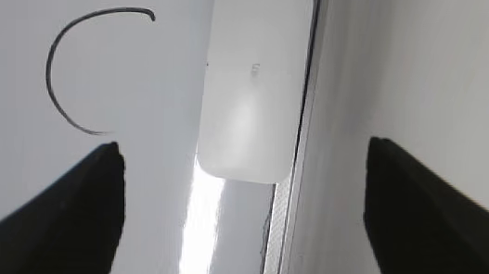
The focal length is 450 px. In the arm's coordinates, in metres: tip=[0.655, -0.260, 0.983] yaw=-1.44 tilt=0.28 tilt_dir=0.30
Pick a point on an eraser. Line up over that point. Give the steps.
Eraser: pixel (254, 78)
Going straight down, the gripper lands at: (250, 78)
Gap right in the picture ≈ 0.003 m
Gap up in the picture ≈ 0.000 m
Picture right, in the arm's axes = (cos(yaw), sin(yaw)) = (cos(-1.44), sin(-1.44)) = (0.130, -0.991)
Picture up, in the arm's axes = (-sin(yaw), cos(yaw)) = (0.991, 0.130)
Move = gap right × picture right + gap up × picture up = 0.003 × (0.130, -0.991) + 0.000 × (0.991, 0.130) = (0.000, -0.003) m
Target = tip + move = (0.655, -0.260) + (0.000, -0.003) = (0.655, -0.263) m
Distance to move = √(0.000² + (-0.003)²) = 0.003 m
Lined up before the move (within 0.02 m)? 0.003 < 0.02, so yes
